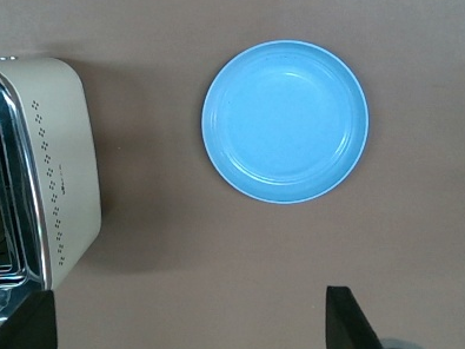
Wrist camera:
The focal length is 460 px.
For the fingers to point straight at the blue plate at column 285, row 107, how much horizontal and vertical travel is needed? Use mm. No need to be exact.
It needs 86 mm right and 47 mm up.
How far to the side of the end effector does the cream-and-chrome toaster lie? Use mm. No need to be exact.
I'd say 181 mm left.
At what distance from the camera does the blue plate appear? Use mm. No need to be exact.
It's roughly 557 mm from the lens.
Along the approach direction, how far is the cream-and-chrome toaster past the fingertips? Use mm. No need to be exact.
That'd be 238 mm.
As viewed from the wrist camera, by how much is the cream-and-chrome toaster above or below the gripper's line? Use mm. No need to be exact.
Moving 41 mm up aligns it.
